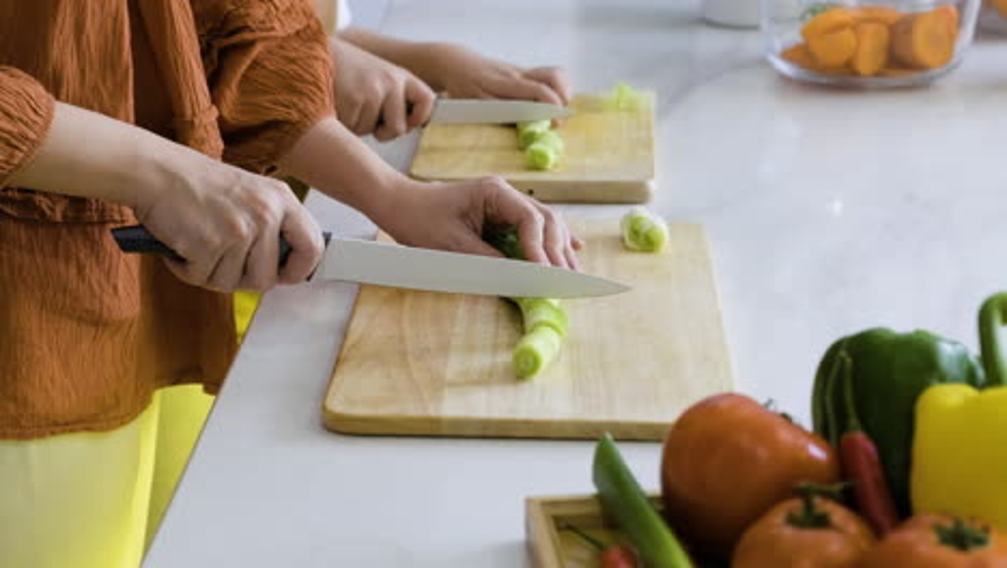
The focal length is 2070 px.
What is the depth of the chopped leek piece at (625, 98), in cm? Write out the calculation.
Opposite edges: (607, 97), (647, 97)
Physical size ≈ 3.2 cm
Size in the image = 647 - 607 = 40 px
Depth = focal length * physical size / size in the image = 2070 * 3.2 / 40 = 165.6 cm
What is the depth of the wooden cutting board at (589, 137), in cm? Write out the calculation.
Opposite edges: (415, 147), (655, 147)
Physical size ≈ 17.6 cm
Size in the image = 655 - 415 = 240 px
Depth = focal length * physical size / size in the image = 2070 * 17.6 / 240 = 151.8 cm
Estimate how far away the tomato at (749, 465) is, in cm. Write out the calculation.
Opposite edges: (673, 527), (808, 430)
Physical size ≈ 6.8 cm
Size in the image = sqrt((808 - 673)^2 + (527 - 430)^2) = 166 px
Depth = focal length * physical size / size in the image = 2070 * 6.8 / 166 = 84.8 cm
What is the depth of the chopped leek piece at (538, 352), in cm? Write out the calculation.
Opposite edges: (558, 332), (516, 376)
Physical size ≈ 3.3 cm
Size in the image = sqrt((558 - 516)^2 + (376 - 332)^2) = 61 px
Depth = focal length * physical size / size in the image = 2070 * 3.3 / 61 = 112.0 cm
